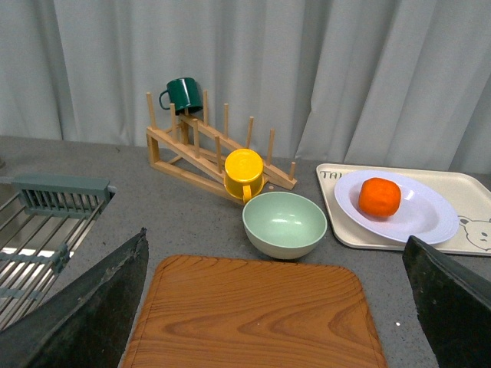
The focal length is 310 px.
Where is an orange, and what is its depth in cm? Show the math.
Location: (379, 199)
Edges: (375, 215), (384, 179)
Apparent span = sqrt((384 - 375)**2 + (215 - 179)**2) = 37 px
Real span ~ 7.2 cm
Distance from the camera = focal length * real span / apparent span = 310 * 7.2 / 37 = 60.3 cm
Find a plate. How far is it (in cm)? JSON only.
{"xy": [425, 215], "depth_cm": 61.1}
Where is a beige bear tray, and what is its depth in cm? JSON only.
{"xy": [469, 197], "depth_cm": 69.0}
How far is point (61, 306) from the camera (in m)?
0.07
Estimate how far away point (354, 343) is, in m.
0.37
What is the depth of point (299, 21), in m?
0.61
